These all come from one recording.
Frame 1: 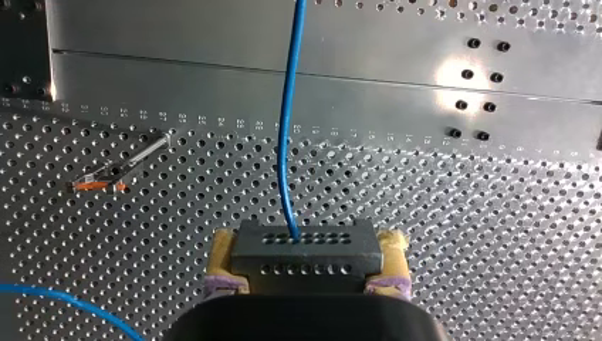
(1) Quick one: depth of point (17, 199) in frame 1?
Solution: 47.7 centimetres
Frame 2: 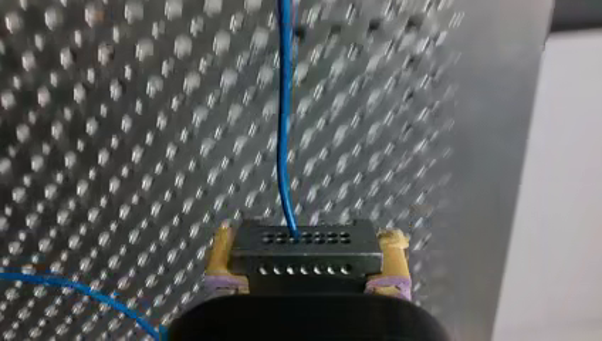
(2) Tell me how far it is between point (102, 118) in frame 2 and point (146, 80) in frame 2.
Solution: 3.5 centimetres
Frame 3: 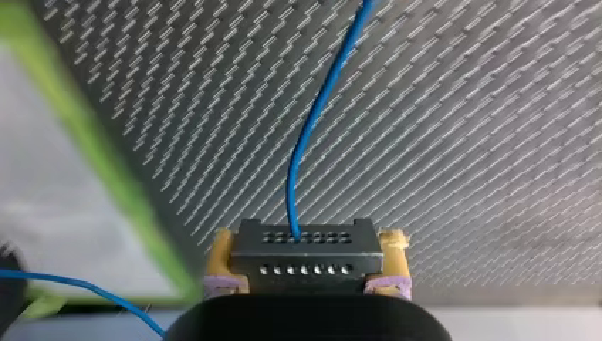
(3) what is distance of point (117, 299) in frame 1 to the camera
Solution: 51.1 centimetres
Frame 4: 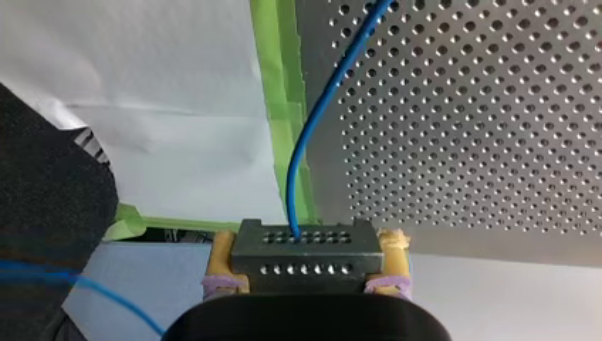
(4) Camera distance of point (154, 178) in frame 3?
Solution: 45.4 centimetres
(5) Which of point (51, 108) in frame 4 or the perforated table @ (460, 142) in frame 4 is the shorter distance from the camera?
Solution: the perforated table @ (460, 142) in frame 4
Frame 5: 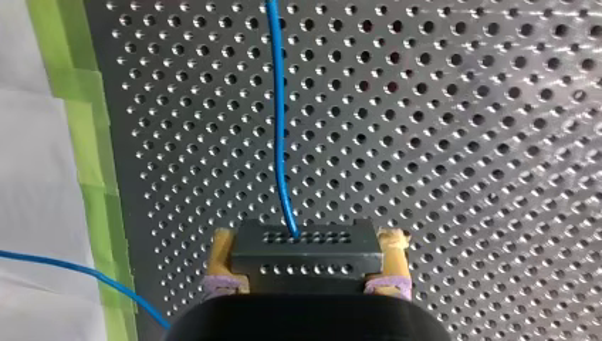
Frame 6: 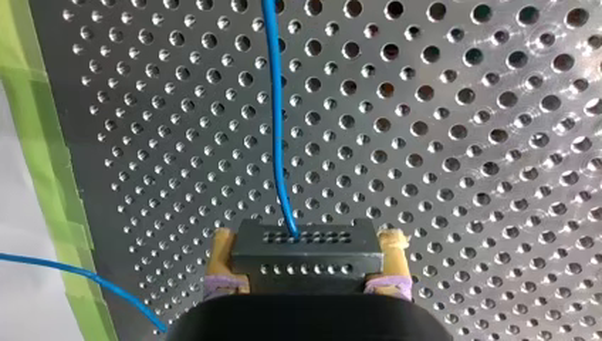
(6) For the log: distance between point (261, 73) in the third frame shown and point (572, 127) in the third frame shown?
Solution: 25.0 centimetres
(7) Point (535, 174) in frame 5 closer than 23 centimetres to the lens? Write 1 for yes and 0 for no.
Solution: 0
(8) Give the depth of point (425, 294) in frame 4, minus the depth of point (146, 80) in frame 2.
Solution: 38.6 centimetres
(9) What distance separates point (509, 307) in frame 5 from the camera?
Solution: 34.2 centimetres
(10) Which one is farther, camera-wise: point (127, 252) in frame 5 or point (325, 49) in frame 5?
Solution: point (127, 252) in frame 5
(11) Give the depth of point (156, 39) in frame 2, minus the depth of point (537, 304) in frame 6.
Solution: -5.8 centimetres
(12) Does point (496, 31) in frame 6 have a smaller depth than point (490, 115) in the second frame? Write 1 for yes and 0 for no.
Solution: 1
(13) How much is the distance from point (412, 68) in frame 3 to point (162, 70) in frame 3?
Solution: 20.1 centimetres
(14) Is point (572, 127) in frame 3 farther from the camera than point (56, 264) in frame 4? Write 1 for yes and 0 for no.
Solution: 0
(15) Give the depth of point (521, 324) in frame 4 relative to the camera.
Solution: 62.1 centimetres
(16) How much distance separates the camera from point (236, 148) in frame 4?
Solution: 48.5 centimetres
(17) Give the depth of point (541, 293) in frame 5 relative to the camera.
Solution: 33.1 centimetres
